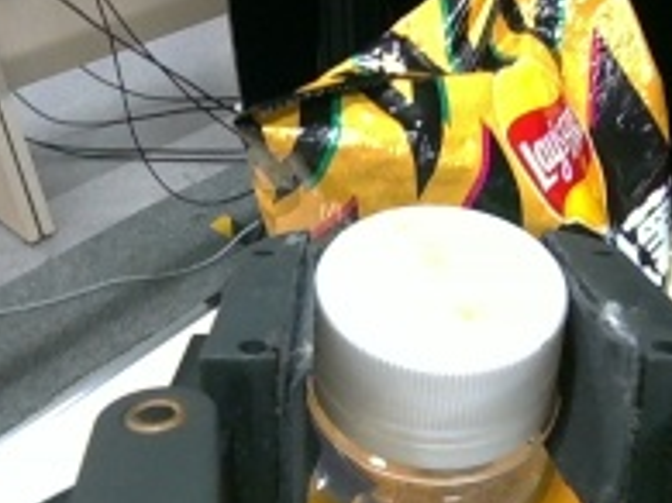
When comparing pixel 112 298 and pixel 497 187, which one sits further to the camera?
pixel 112 298

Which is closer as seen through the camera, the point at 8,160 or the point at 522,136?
the point at 522,136

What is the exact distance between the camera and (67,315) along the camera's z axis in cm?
141.8

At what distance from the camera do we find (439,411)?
0.264 ft

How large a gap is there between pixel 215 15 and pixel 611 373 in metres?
1.724

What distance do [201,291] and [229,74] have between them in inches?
31.43

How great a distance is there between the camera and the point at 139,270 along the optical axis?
4.961ft

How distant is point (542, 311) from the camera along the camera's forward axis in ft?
0.282

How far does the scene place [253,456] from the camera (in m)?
0.078

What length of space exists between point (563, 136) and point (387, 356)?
156mm

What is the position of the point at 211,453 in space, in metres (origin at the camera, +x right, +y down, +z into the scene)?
(-0.011, 0.017, 0.065)

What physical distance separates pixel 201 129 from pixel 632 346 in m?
1.937

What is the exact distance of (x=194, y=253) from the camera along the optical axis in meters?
1.552

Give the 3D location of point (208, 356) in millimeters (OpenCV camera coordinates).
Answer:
(-13, 11, 76)

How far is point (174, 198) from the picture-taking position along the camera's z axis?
5.649ft

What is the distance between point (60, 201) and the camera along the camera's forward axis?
173.1 cm

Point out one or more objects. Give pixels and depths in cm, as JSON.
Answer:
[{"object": "yellow-and-black chip bag", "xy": [494, 129], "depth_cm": 19.5}]

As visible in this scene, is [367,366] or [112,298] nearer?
[367,366]
